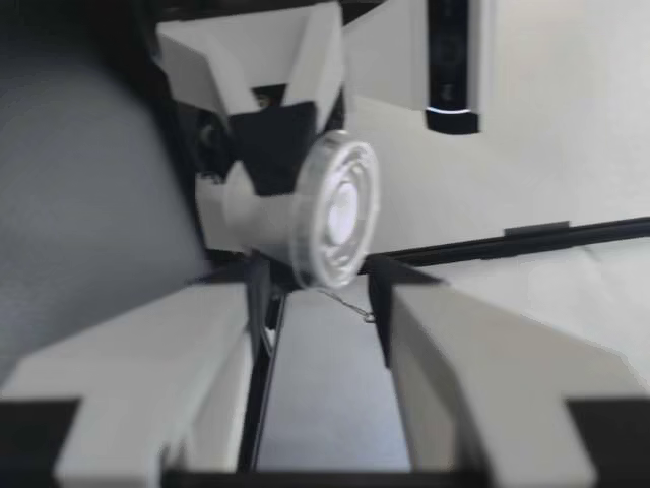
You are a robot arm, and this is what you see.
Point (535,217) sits 74.8 centimeters from the camera.
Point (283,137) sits 12.3 centimeters from the camera.
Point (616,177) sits 74.7 centimeters from the camera.
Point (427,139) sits 79.1 centimeters from the camera.
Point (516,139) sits 77.4 centimeters from the camera.
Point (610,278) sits 71.0 centimeters from the camera.
